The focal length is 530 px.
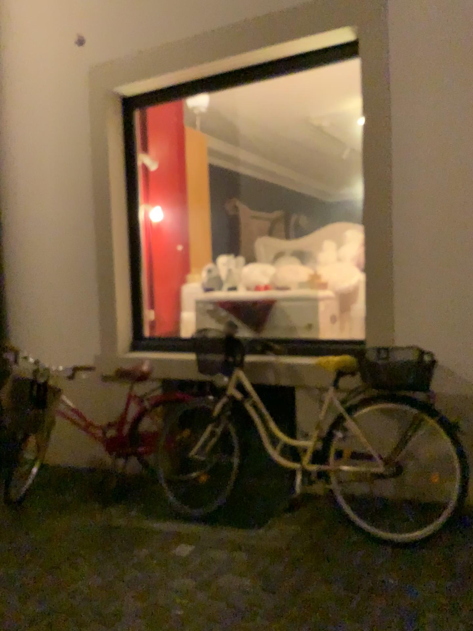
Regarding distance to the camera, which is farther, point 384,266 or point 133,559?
point 384,266

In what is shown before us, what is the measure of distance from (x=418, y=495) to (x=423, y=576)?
58cm

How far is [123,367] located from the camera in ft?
12.6

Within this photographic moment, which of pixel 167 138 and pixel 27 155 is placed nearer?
pixel 27 155

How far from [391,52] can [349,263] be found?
1.22 m

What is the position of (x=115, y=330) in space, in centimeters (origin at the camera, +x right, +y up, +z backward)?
(-90, -16, -402)

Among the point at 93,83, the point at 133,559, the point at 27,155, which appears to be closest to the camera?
the point at 133,559

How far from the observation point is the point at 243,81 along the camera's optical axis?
11.7ft

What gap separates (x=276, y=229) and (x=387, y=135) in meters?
0.94

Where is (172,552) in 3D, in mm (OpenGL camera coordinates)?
(-320, -1237, -2707)

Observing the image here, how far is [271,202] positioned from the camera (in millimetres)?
3564

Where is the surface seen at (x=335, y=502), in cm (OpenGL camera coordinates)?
(54, -106, -290)

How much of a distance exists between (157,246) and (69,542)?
2.41 meters

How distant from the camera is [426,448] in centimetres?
293

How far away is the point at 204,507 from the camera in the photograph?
3113 mm

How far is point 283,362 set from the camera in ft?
10.8

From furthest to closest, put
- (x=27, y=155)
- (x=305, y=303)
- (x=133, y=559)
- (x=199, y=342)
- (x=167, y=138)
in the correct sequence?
(x=167, y=138) → (x=27, y=155) → (x=305, y=303) → (x=199, y=342) → (x=133, y=559)

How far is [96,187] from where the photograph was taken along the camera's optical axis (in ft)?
13.0

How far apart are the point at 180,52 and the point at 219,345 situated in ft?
6.48

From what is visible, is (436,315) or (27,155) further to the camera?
(27,155)

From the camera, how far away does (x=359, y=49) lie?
3014 millimetres

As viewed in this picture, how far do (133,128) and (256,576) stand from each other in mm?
3183

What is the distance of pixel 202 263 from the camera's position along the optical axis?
4281 millimetres
